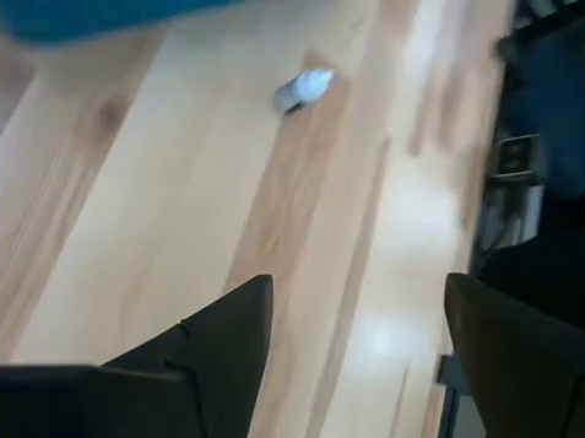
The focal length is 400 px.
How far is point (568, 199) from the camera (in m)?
1.401
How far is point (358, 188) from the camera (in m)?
0.319
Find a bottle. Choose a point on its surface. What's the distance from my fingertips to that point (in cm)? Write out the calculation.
Where the fingertips would meet: at (363, 294), depth ≈ 11.0 cm
Bottle: at (301, 92), depth ≈ 25.8 cm
Ahead = object depth − fingertip depth = 25.8 − 11.0 = 14.8 cm
Right of the fingertips ≈ -2.7 cm
Down from the fingertips ≈ -10.5 cm
Straight-line distance = √(ahead² + right² + down²) = √(14.8² + (-2.7)² + (-10.5)²) = 18.3 cm
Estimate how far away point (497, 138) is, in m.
0.444
